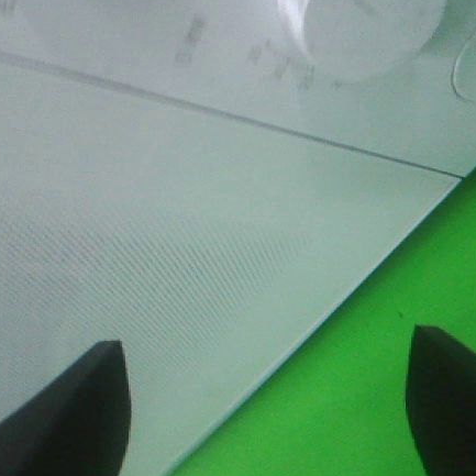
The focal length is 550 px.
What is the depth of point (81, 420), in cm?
9.0
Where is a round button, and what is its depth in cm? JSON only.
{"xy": [355, 33], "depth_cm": 12.1}
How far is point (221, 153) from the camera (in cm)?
15.9
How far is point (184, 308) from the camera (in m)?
0.23
